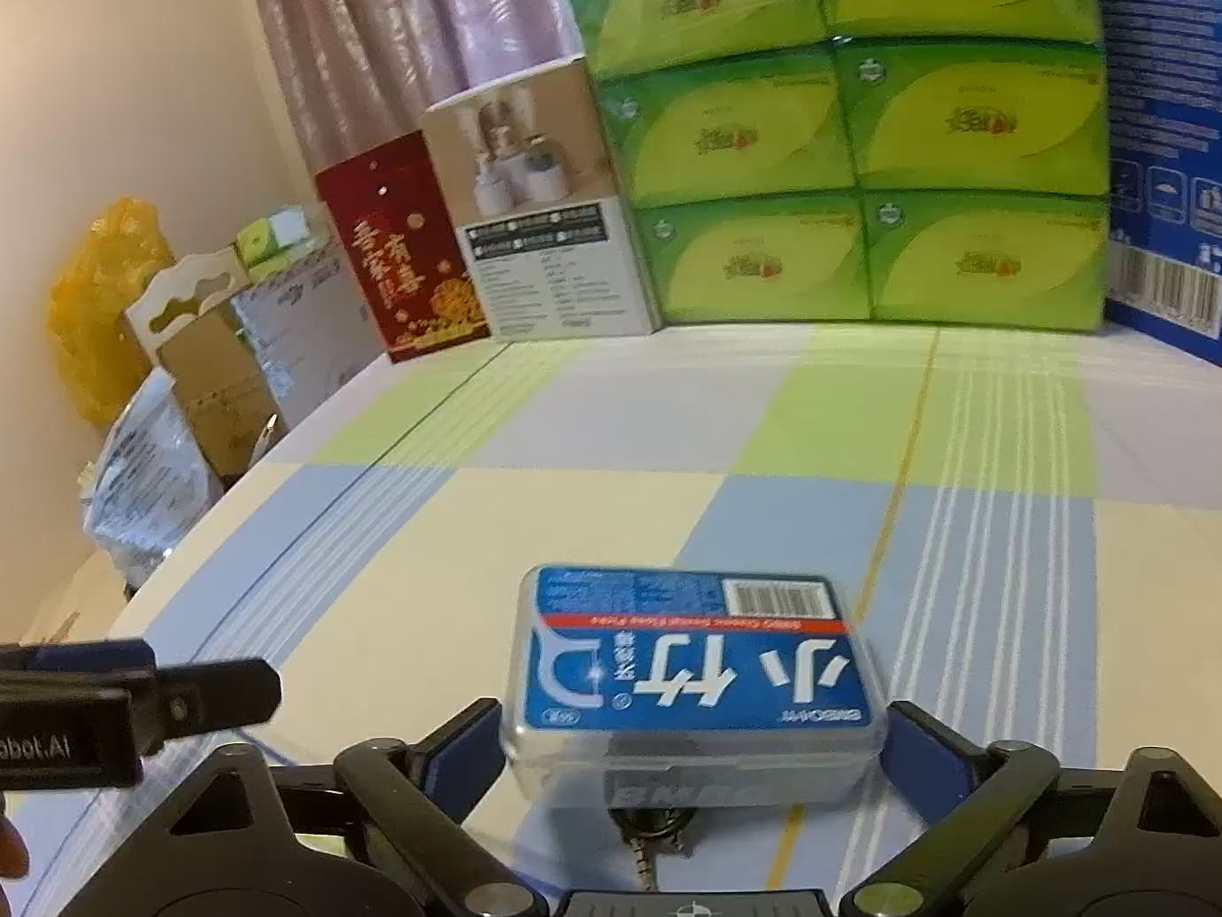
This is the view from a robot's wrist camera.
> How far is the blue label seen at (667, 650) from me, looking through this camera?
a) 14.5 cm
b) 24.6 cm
a) 14.5 cm
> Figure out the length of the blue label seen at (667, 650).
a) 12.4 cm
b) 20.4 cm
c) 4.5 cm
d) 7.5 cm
d) 7.5 cm
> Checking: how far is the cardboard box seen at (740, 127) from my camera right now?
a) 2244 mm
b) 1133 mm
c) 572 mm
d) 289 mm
d) 289 mm
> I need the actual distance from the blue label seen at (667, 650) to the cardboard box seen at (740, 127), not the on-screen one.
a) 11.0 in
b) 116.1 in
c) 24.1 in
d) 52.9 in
a) 11.0 in
